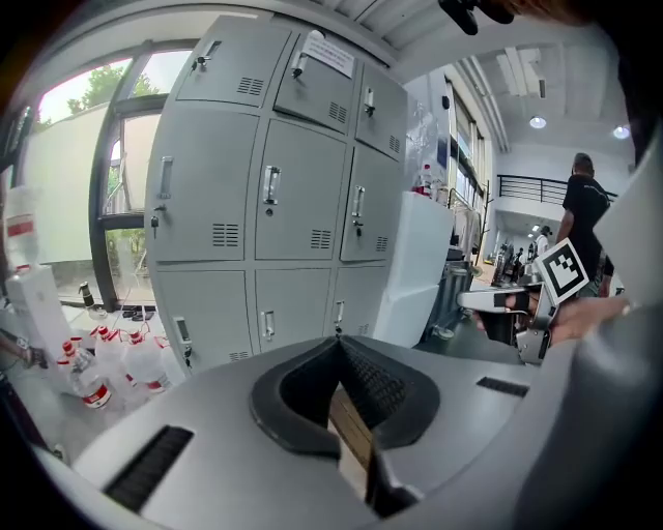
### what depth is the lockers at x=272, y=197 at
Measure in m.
0.406 meters

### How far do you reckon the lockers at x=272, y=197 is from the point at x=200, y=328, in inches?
18.5 inches

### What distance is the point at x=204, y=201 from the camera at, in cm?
31.8 centimeters

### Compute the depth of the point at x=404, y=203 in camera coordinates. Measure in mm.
656 millimeters

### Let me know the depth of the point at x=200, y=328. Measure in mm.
384 millimeters

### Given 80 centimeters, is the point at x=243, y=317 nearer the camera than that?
Yes

